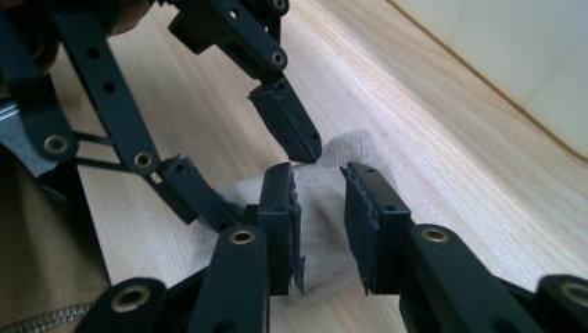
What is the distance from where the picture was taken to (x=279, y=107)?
12.6cm

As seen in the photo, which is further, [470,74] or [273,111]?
[470,74]

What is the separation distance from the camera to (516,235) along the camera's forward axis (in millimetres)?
139

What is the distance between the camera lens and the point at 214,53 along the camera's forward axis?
0.213m

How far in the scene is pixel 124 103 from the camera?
9.0cm

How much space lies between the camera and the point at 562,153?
15.6cm

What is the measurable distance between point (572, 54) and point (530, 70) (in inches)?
0.81

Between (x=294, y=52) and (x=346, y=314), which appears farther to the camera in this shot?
(x=294, y=52)

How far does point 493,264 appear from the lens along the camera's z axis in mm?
134

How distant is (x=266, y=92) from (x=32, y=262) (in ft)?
0.508

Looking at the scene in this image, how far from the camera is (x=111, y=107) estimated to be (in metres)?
0.089

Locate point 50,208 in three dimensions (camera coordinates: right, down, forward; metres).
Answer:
(-0.149, 0.026, 0.183)

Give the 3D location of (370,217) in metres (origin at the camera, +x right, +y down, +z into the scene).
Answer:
(0.019, 0.012, 0.073)

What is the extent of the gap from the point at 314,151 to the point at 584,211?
131 mm

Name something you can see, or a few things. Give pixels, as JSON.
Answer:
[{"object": "cloth", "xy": [319, 201]}]

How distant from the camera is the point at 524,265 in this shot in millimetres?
133

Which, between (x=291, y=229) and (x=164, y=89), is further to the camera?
(x=164, y=89)

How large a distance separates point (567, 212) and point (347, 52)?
0.150 meters
